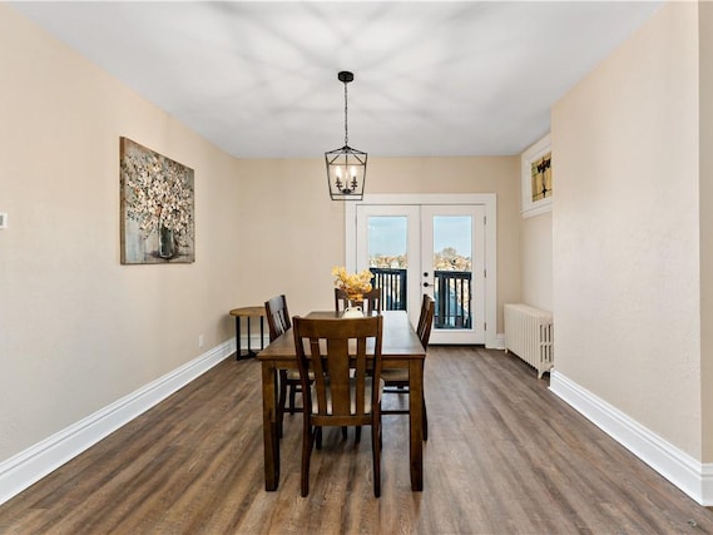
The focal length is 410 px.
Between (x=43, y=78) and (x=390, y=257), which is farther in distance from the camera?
(x=390, y=257)

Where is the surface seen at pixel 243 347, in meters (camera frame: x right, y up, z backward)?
(-1.49, -1.06, -5.46)

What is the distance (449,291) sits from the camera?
5515mm

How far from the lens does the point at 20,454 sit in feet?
7.48

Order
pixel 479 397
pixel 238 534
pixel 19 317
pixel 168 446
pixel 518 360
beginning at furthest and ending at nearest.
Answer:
pixel 518 360, pixel 479 397, pixel 168 446, pixel 19 317, pixel 238 534

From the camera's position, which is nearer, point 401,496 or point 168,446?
point 401,496

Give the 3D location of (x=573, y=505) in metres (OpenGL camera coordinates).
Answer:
(1.08, -1.18, -1.99)

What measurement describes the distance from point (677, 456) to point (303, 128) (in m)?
3.97

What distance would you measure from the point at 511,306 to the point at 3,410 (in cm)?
484

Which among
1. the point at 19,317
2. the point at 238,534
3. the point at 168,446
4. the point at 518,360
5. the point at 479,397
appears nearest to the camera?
the point at 238,534

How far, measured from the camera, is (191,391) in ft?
12.7

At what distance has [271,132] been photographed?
14.4 ft

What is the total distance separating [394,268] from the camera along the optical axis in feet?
18.1

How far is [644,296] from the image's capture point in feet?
7.86

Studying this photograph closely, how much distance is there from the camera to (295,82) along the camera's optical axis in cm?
314

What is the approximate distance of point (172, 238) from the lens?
153 inches

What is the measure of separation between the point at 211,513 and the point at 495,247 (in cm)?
452

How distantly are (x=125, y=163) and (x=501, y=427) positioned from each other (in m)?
3.46

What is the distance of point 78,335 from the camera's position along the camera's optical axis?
2736 mm

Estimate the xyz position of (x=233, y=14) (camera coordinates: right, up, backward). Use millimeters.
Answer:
(-681, 1410, -2295)

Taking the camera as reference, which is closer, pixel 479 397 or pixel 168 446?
pixel 168 446

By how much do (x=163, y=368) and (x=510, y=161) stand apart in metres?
4.78

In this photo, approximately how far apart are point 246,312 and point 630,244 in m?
3.98
